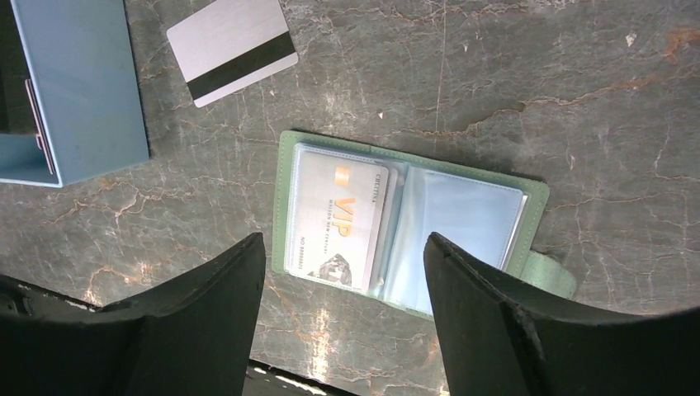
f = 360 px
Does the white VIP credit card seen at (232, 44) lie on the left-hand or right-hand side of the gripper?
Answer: left
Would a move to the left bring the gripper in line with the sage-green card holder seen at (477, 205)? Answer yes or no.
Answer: no
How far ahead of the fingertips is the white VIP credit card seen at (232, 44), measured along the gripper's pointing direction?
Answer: ~14cm
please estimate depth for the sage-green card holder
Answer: ~20cm
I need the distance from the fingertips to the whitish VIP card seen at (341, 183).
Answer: ~7cm
